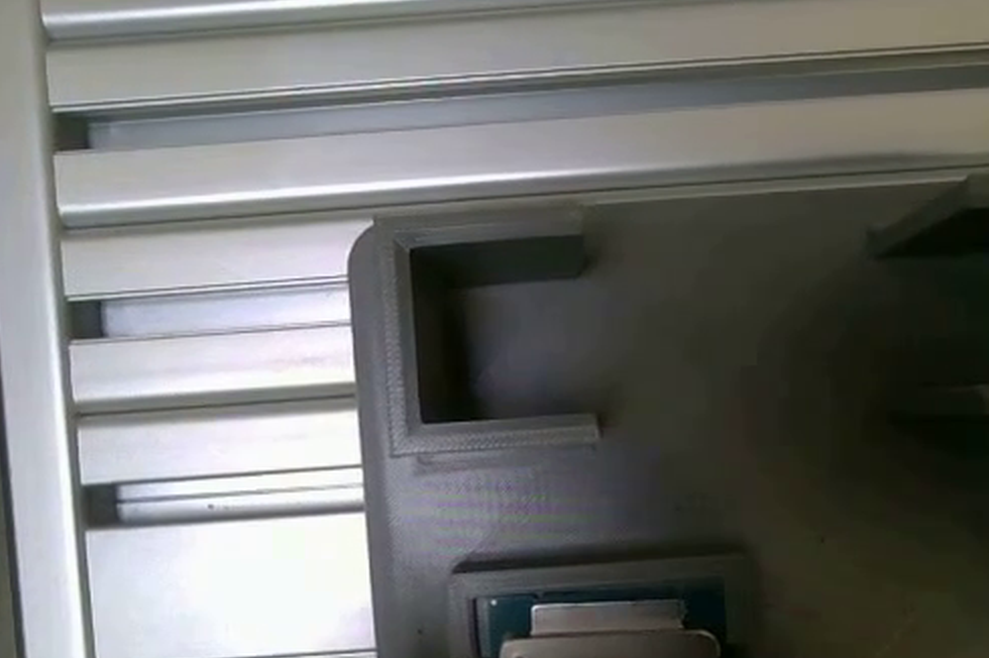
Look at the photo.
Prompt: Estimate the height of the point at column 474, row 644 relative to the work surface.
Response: 1.5 centimeters.

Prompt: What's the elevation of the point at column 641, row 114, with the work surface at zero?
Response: 0.0 centimeters.

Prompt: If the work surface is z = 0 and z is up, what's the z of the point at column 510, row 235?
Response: 4.1 centimeters.

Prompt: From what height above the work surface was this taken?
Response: 16.9 centimeters.

